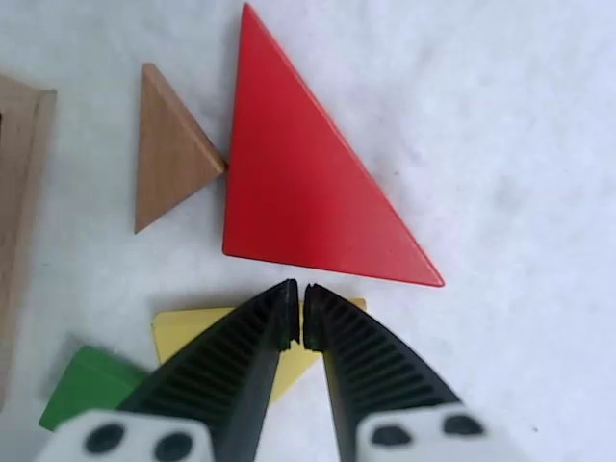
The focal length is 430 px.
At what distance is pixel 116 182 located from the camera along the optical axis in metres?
0.127

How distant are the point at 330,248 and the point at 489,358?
0.215ft

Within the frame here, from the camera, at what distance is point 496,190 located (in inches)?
4.83

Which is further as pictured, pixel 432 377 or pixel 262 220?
pixel 262 220

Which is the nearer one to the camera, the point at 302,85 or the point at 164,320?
the point at 302,85

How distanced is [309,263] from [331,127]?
3.9 cm

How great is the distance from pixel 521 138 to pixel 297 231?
6.6 centimetres

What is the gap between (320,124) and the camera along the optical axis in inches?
4.41

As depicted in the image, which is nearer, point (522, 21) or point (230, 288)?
point (522, 21)

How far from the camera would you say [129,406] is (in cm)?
8.3

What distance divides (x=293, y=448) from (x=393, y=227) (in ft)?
0.303

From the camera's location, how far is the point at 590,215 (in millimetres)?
124

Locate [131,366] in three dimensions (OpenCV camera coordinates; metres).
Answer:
(-0.063, 0.046, 0.148)

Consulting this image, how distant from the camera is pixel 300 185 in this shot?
11.7cm

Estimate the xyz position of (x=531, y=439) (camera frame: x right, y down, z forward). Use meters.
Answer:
(0.074, 0.072, 0.151)

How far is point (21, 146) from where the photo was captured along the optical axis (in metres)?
0.125

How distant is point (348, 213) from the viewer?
12.0 cm

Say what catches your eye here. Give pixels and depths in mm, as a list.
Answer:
- red triangle (297, 192): 118 mm
